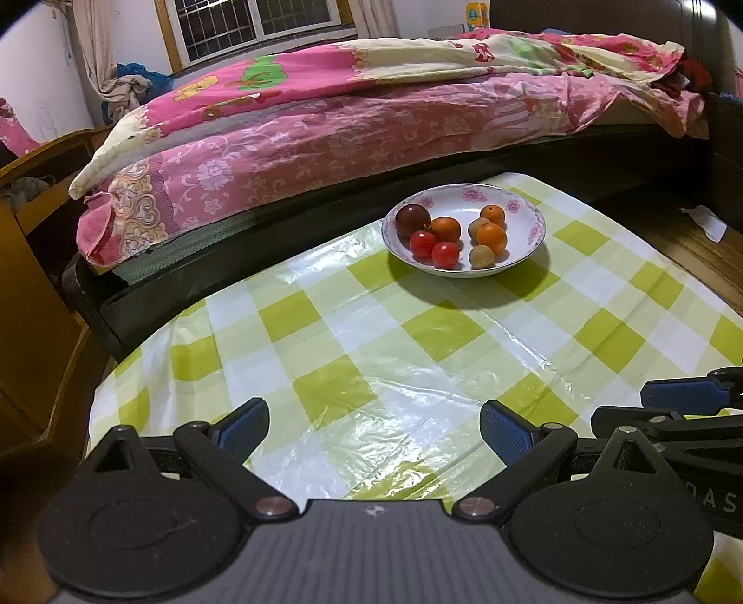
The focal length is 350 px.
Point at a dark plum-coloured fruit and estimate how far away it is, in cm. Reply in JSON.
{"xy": [411, 219], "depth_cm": 37.4}
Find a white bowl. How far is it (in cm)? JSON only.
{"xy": [460, 202], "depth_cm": 42.6}
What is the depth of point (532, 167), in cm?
50.5
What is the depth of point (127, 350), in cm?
40.0
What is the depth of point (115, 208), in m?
0.332
